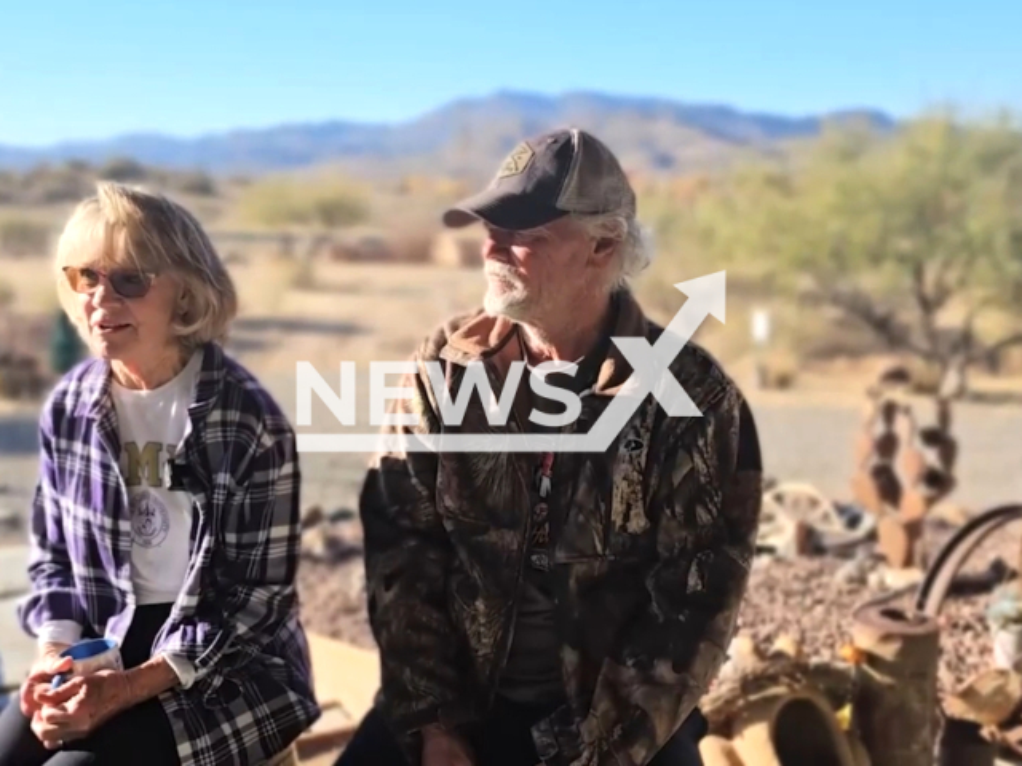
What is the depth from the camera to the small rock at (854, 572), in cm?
469.9
